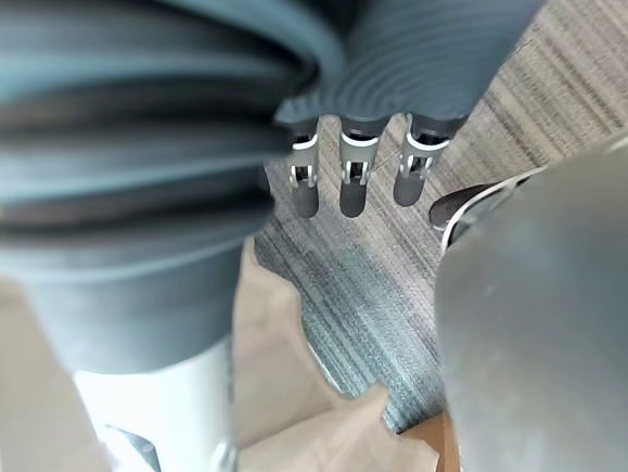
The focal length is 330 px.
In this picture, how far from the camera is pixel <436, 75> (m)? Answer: roughly 0.080 meters
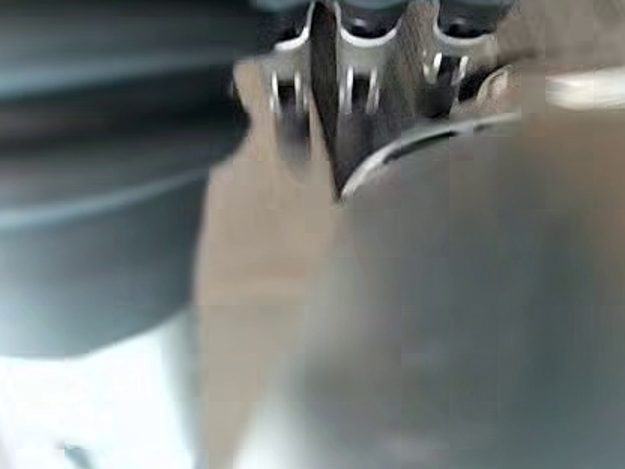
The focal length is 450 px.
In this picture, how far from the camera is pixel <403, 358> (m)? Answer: roughly 0.115 meters
